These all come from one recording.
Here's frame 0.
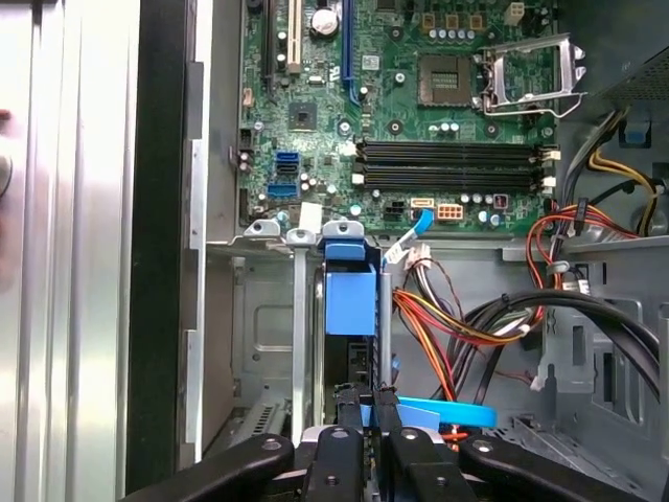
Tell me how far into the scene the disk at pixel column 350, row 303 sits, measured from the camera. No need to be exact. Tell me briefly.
Maybe 7 inches.
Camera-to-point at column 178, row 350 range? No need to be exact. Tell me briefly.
Close to 6 inches.
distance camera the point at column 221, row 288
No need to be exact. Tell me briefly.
Looks like 11 inches.
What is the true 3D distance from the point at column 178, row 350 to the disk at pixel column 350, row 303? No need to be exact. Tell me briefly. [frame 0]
Best guess: 3 inches.
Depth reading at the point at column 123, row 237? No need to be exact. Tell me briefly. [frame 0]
About 13 inches from the camera.
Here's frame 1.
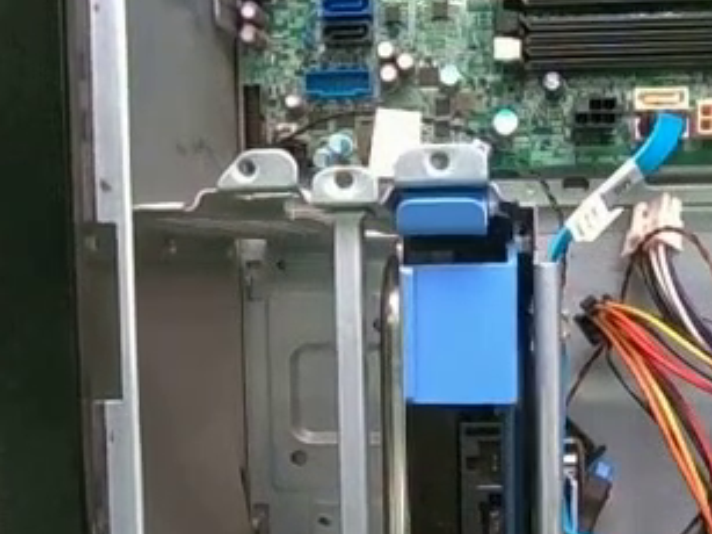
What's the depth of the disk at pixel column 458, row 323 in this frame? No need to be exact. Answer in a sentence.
That's 7 inches.
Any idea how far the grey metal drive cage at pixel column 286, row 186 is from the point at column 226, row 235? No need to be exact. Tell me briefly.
Somewhere around 5 inches.
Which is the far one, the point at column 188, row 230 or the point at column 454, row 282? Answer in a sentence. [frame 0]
The point at column 454, row 282 is more distant.
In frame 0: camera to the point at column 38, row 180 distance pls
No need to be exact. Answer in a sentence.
I'd estimate 13 inches.
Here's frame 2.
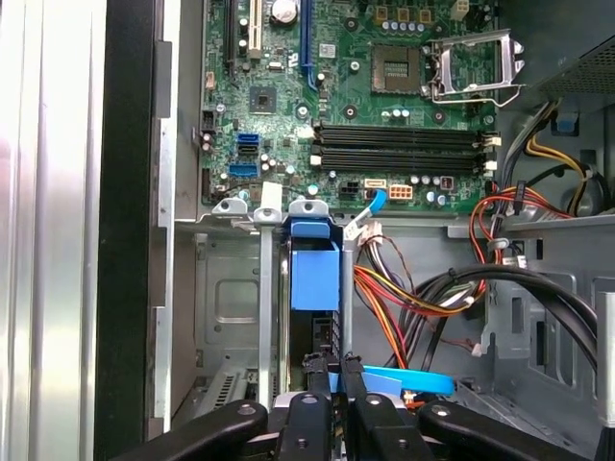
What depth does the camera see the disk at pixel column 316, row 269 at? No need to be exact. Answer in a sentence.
That's 7 inches.
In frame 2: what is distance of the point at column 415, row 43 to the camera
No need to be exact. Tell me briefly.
Depth: 13 inches.
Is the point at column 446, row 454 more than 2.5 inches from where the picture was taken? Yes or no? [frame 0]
yes
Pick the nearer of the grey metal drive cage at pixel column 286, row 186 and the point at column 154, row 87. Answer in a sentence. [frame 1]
It looks like the grey metal drive cage at pixel column 286, row 186 is nearer.
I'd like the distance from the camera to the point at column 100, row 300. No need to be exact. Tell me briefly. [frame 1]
Roughly 7 inches.
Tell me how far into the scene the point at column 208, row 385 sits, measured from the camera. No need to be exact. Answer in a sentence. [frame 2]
The point at column 208, row 385 sits about 11 inches away.
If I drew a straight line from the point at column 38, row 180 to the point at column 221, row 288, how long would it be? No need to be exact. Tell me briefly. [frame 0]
Around 7 inches, point to point.
